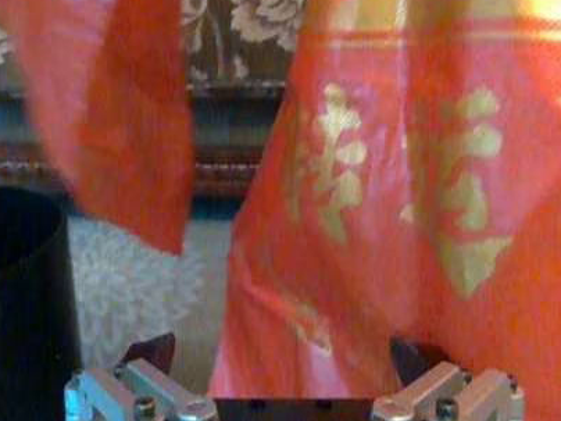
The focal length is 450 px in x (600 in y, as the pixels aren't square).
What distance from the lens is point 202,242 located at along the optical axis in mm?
1045

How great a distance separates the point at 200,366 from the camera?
0.740 meters

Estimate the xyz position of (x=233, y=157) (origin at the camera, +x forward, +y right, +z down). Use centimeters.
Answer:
(102.3, -10.7, -9.1)

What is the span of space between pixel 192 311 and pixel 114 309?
150 mm

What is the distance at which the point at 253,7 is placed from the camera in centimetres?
85.6

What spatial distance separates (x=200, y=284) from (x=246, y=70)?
33.5 centimetres

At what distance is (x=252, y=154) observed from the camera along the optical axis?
39.95 inches

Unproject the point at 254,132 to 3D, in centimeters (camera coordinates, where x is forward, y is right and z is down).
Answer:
(101.0, -5.8, -13.2)

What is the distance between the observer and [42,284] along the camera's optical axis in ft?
1.478

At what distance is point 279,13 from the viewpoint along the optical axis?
0.861 meters

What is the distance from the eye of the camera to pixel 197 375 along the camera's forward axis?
0.720m

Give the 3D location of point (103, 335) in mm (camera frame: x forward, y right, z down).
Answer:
(788, -315, 167)

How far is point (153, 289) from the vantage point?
0.896m

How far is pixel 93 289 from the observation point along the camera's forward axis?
890 mm
